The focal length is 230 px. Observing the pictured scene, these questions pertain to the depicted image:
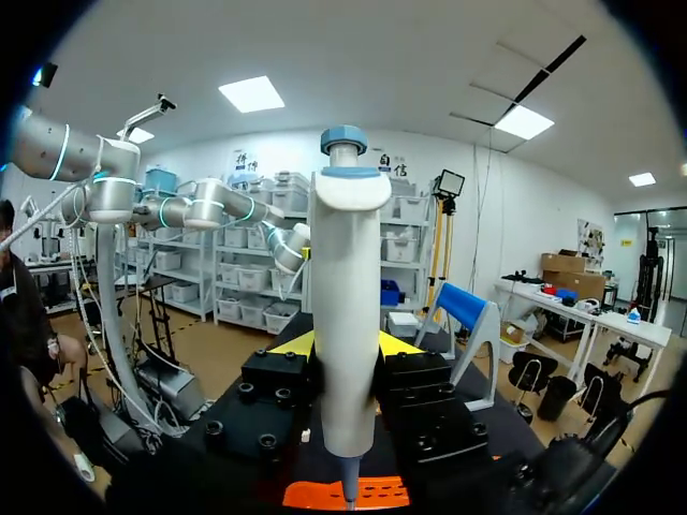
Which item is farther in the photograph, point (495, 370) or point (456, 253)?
point (456, 253)

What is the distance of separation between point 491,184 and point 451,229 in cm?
115.1

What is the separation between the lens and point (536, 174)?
2.499m

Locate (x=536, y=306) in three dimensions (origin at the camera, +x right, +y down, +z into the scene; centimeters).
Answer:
(284.7, 84.2, 247.0)

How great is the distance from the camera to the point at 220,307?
7.566ft

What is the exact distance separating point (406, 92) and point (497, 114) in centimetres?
106.0

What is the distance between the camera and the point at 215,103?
6.286ft

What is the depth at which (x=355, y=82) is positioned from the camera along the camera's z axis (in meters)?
1.725

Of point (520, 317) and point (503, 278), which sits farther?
point (520, 317)

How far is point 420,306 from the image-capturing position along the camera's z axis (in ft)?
7.103

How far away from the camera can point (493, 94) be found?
1.449 metres

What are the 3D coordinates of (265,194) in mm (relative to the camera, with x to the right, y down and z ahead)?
(-880, -599, 2260)

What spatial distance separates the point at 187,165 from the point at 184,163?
11.5 centimetres

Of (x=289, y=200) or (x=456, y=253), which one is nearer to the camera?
(x=289, y=200)

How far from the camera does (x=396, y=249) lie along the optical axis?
6.921ft

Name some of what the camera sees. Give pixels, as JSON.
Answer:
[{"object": "pipette", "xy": [346, 323]}]

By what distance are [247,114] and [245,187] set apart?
0.991 metres

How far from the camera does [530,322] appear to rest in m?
2.103
